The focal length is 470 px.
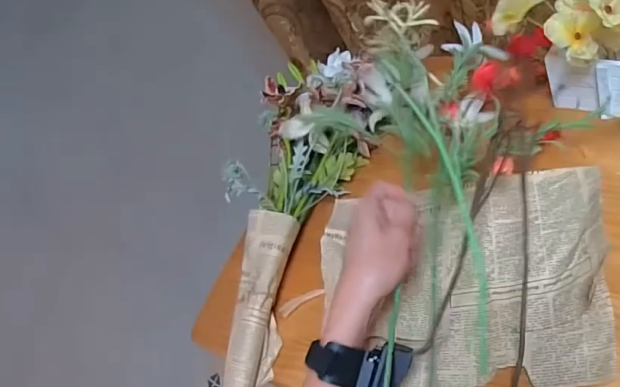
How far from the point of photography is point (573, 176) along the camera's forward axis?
482 mm

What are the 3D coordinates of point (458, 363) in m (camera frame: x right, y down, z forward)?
(0.142, 0.166, 0.419)

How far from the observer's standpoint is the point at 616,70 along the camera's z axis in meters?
0.462

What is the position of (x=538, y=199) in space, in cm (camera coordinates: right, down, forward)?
(25.7, 0.0, 49.2)

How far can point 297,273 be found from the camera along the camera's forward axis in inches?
25.20

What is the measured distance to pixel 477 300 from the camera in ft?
1.489

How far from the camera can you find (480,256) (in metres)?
0.482

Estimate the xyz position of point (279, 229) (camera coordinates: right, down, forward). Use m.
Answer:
(-0.040, 0.047, 0.623)

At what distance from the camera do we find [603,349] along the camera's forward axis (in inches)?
13.13

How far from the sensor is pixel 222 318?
0.677 meters

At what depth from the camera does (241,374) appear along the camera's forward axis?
0.544 m

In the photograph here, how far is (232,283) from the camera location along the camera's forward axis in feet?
2.273
